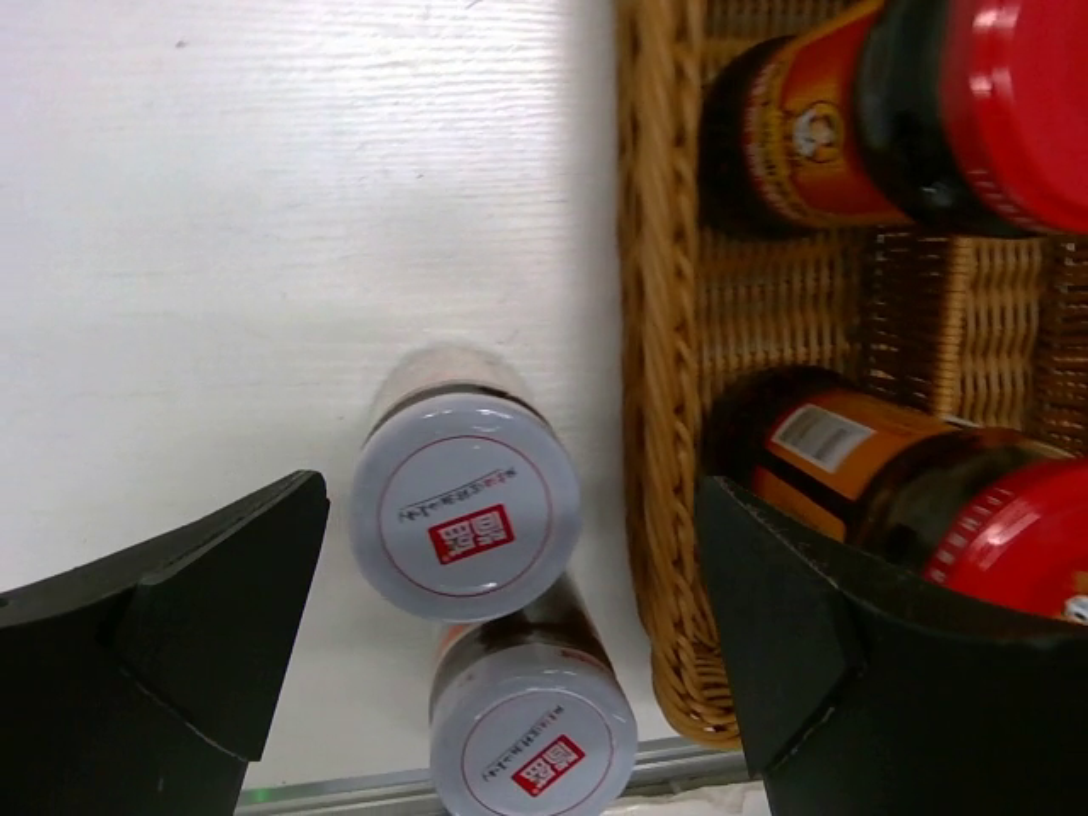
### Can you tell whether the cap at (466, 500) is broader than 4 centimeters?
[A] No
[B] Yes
B

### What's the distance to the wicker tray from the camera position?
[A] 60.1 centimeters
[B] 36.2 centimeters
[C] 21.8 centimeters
C

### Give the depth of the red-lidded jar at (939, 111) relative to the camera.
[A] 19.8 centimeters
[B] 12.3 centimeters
B

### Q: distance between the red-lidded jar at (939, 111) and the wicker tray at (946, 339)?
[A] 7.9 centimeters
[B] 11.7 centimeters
B

